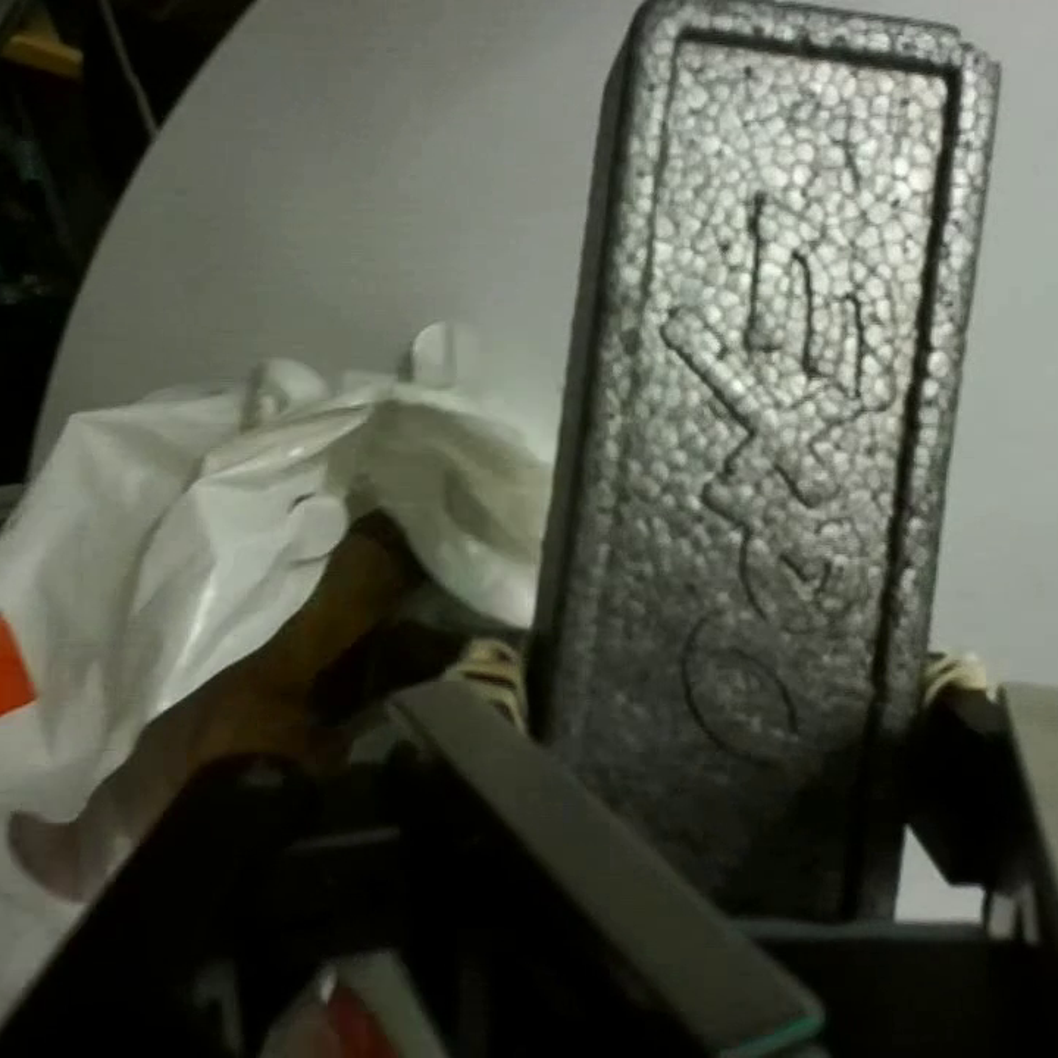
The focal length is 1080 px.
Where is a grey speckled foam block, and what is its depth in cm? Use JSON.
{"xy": [803, 115], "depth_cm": 13.1}
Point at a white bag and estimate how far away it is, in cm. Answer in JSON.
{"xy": [202, 490], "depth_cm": 28.7}
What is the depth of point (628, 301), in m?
0.132
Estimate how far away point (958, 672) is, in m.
0.148
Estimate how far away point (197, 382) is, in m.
0.449
